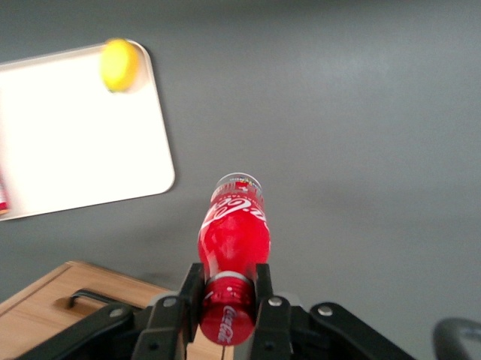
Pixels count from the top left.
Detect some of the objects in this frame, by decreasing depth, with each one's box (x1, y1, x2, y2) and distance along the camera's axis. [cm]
- red object: [0, 173, 8, 214]; 52.3 cm
- white tray: [0, 41, 174, 220]; 52.1 cm
- yellow lemon: [100, 38, 139, 92]; 45.6 cm

